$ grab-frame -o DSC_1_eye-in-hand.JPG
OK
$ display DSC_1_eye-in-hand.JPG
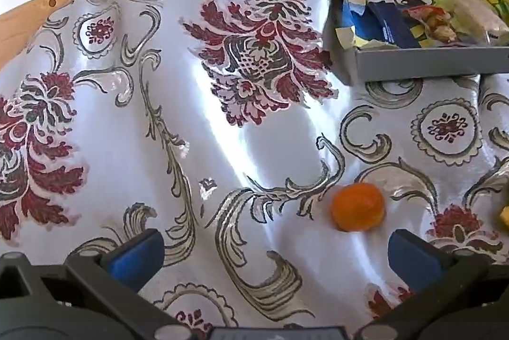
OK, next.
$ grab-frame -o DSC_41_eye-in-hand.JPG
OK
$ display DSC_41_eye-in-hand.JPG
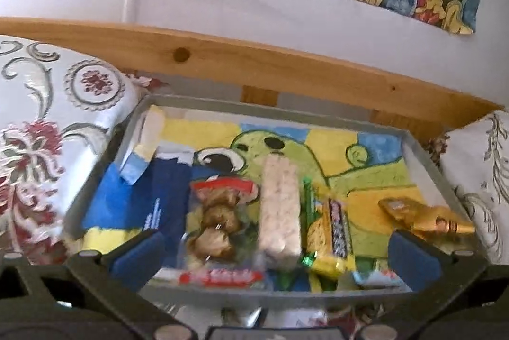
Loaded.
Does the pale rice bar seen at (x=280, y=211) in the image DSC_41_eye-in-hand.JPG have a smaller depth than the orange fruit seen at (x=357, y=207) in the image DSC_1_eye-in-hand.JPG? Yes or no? no
